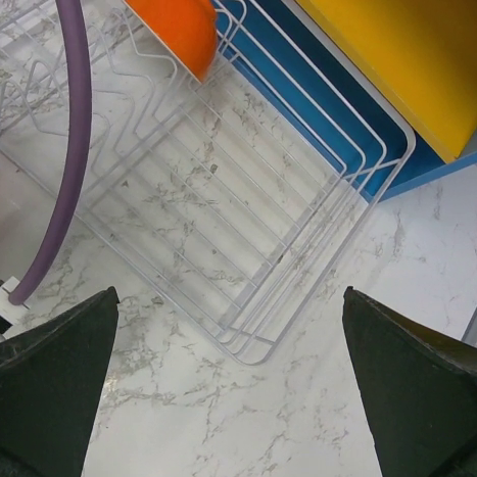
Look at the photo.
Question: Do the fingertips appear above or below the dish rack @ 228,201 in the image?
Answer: The fingertips appear below the dish rack @ 228,201 in the image.

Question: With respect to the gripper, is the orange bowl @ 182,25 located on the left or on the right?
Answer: Left, that's it.

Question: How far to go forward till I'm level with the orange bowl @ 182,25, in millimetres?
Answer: The orange bowl @ 182,25: 294 millimetres.

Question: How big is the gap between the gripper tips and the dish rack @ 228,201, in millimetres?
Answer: 319 millimetres away.

